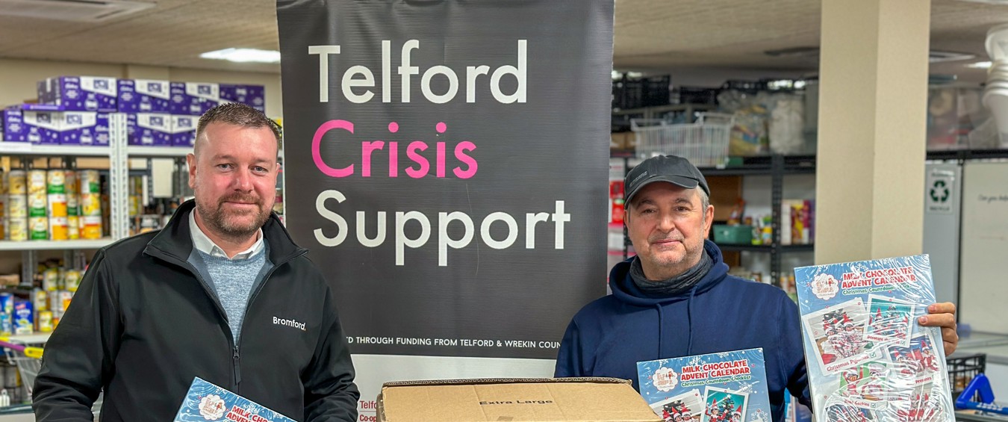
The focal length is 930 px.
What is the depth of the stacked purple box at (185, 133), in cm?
560.2
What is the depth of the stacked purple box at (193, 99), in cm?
575.8
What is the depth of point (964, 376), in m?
4.305
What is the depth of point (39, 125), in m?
5.035
